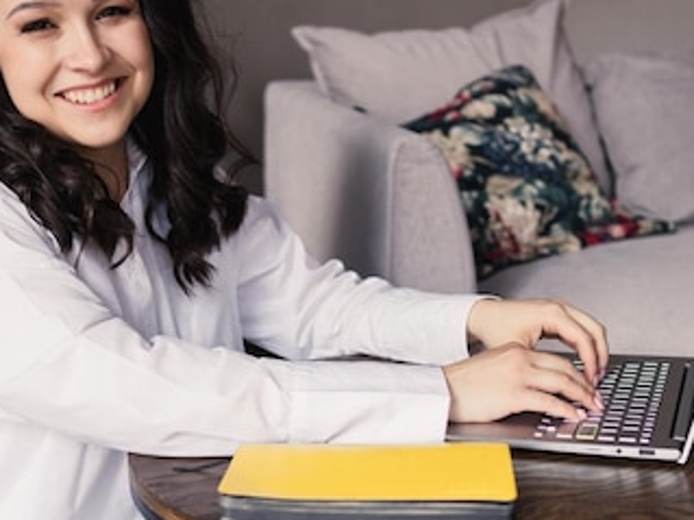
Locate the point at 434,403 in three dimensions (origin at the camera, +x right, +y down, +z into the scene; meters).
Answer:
(0.08, 0.14, 1.28)

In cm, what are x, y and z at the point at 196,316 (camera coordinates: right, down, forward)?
(-18, 7, 162)

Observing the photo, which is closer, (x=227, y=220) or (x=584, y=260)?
(x=227, y=220)

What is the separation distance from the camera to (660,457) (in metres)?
1.27

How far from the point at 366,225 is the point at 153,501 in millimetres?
1241

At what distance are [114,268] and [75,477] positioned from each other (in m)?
0.24

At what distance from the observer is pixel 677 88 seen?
2.92m

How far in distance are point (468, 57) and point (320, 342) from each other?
4.03 ft

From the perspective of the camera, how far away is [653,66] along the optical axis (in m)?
2.97

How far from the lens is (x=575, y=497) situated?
1.17 metres

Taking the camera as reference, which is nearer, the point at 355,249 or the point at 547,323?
the point at 547,323

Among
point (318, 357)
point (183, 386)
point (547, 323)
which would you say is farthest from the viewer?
point (318, 357)

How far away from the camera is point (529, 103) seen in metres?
2.66

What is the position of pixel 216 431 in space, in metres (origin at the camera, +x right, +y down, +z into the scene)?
(-0.12, 0.16, 1.27)

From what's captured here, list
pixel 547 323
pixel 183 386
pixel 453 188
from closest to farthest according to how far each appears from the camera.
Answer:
pixel 183 386 → pixel 547 323 → pixel 453 188

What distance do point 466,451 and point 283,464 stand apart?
0.54 feet

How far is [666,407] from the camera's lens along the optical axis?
1384 mm

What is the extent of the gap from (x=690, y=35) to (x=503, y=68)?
1748 millimetres

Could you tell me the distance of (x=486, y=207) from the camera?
2.48 m

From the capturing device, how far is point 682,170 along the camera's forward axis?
9.25 feet

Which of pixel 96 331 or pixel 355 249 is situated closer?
pixel 96 331

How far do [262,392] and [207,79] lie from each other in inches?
19.0

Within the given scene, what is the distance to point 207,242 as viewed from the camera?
1.62 meters
